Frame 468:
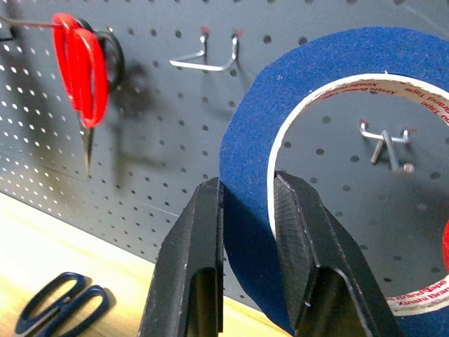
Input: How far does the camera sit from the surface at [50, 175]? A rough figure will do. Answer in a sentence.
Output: It's 39 cm away.
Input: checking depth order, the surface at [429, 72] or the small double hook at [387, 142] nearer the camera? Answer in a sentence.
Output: The surface at [429, 72] is closer to the camera.
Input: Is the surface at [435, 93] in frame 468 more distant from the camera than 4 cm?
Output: Yep.
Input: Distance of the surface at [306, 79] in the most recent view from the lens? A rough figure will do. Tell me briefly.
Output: Estimated at 10 cm.
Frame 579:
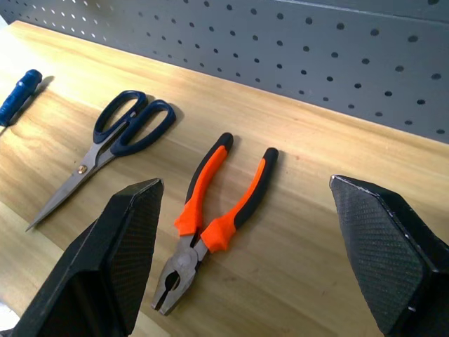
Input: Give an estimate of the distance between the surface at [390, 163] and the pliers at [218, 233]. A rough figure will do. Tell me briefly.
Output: Around 16 cm, point to point.
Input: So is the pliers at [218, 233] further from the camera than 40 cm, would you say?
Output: Nope.
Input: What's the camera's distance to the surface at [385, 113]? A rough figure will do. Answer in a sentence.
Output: The depth is 24 cm.
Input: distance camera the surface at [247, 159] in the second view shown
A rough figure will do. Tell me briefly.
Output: Looks like 26 cm.
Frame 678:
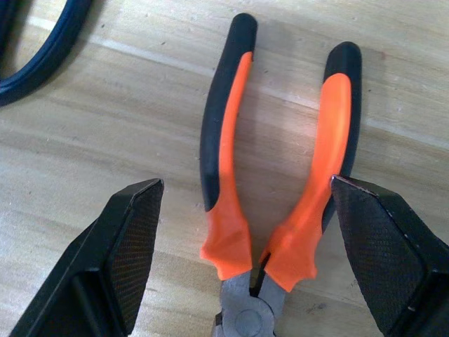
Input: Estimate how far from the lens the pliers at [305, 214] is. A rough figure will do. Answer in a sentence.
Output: It's about 10 cm away.
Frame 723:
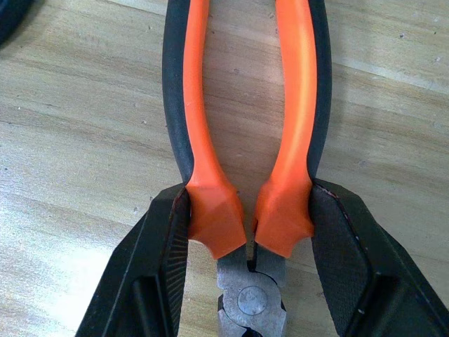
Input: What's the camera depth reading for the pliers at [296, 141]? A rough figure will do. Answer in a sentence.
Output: I'd estimate 9 cm.
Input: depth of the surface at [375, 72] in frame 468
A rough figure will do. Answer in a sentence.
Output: I'd say 10 cm.
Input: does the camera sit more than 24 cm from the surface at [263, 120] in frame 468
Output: Nope.
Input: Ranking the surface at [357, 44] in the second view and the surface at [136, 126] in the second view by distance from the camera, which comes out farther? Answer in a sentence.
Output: I'd go with the surface at [136, 126] in the second view.
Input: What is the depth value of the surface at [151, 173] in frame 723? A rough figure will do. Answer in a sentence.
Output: That's 11 cm.
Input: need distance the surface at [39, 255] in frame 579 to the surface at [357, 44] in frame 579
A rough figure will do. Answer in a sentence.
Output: I get 32 cm.
